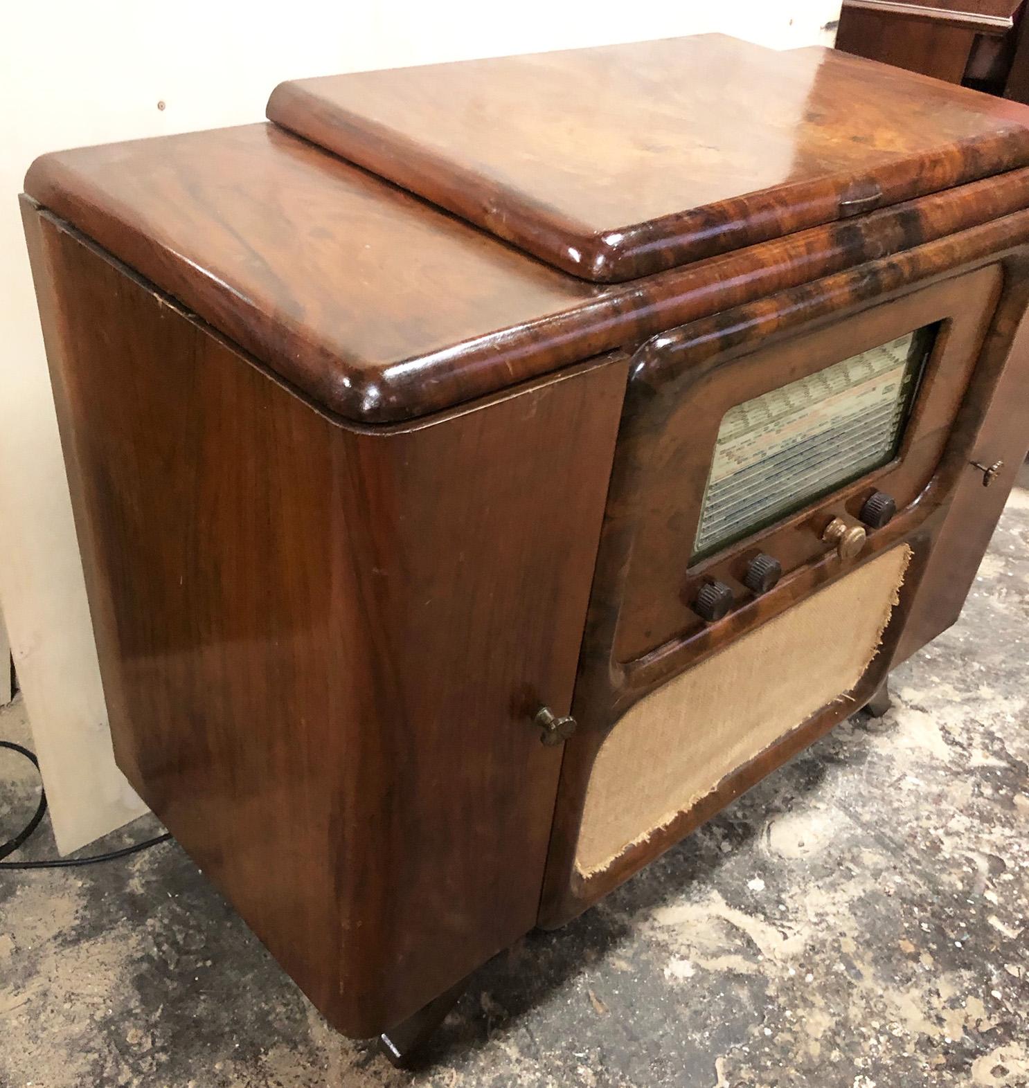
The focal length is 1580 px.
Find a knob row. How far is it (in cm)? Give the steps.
Position in the image: (773, 569)
Edges: (695, 610), (895, 504)
Size in pixels = √((895 - 695)² + (610 - 504)²) = 226 px
Physical size ≈ 20.6 cm
Distance from the camera = focal length × physical size / size in pixels = 1580 × 20.6 / 226 = 144.0 cm
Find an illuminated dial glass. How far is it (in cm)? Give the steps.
Position in the image: (809, 439)
Edges: (694, 545), (931, 342)
Size in pixels = √((931 - 694)² + (545 - 342)²) = 312 px
Physical size ≈ 28.8 cm
Distance from the camera = focal length × physical size / size in pixels = 1580 × 28.8 / 312 = 145.8 cm
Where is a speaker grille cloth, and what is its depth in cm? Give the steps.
Position in the image: (733, 709)
Edges: (576, 848), (909, 558)
Size in pixels = √((909 - 576)² + (848 - 558)²) = 442 px
Physical size ≈ 45.5 cm
Distance from the camera = focal length × physical size / size in pixels = 1580 × 45.5 / 442 = 162.6 cm
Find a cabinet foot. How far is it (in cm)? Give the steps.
Position in the image: (418, 1026)
Edges: (387, 1057), (467, 979)
Size in pixels = √((467 - 387)² + (1057 - 979)²) = 112 px
Physical size ≈ 10.9 cm
Distance from the camera = focal length × physical size / size in pixels = 1580 × 10.9 / 112 = 153.8 cm
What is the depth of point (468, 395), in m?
1.094
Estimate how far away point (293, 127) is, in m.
1.371
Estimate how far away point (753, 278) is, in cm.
122.8
